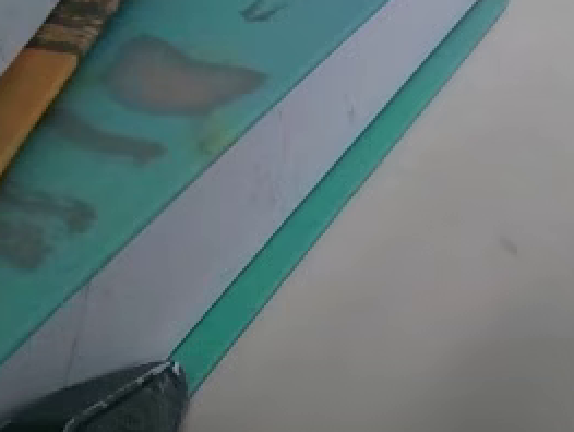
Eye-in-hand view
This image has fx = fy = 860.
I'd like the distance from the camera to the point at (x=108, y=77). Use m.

0.103 m.

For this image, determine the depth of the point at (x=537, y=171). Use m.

0.141 m.

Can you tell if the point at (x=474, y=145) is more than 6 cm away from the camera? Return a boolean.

True

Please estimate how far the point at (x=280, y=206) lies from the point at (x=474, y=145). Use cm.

4.6 cm.

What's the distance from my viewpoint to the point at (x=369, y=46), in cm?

12.3 cm.

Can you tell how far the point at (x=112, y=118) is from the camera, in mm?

98 mm.

